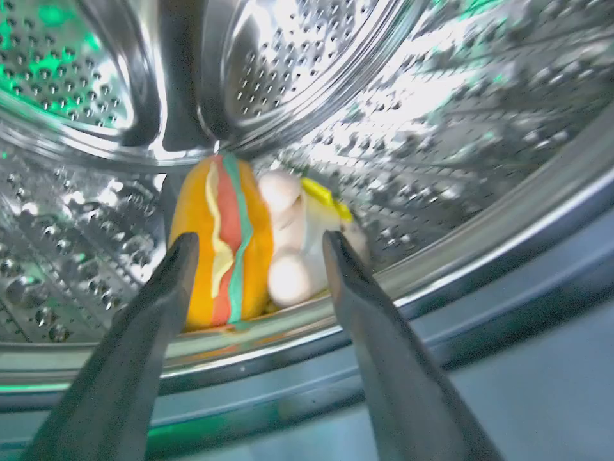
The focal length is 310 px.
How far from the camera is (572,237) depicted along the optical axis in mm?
104

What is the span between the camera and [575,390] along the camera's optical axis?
9.2cm

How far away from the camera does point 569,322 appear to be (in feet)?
0.323

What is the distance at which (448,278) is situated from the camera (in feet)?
0.406

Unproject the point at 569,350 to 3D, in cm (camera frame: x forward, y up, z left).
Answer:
(9.6, -3.5, -7.6)

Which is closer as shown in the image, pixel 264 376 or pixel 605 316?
pixel 605 316

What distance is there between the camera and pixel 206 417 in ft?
0.382

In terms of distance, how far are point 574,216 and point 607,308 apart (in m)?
0.029

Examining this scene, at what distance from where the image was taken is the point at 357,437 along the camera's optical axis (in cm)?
10.6

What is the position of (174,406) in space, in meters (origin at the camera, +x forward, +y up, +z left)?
(0.118, -0.071, 0.053)

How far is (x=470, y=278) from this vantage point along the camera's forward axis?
0.396 feet

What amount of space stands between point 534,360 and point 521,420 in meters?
0.018

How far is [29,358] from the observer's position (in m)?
0.116

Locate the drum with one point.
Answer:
(23,256)

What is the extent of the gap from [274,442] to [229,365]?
0.106 ft

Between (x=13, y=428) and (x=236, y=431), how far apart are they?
0.277 feet
